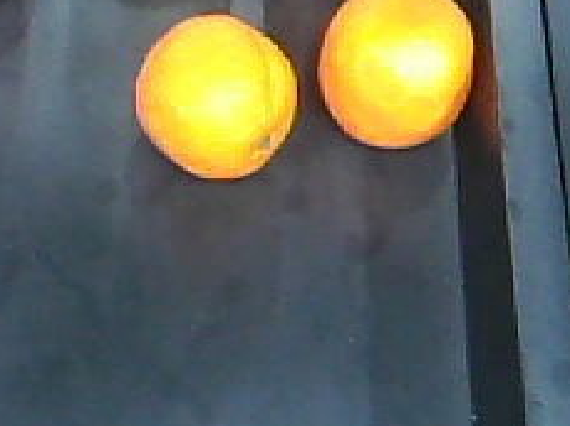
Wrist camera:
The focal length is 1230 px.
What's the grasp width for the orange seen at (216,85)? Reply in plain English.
About 0.072 m, judging by the image.
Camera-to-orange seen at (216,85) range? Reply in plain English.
Looks like 0.546 m.
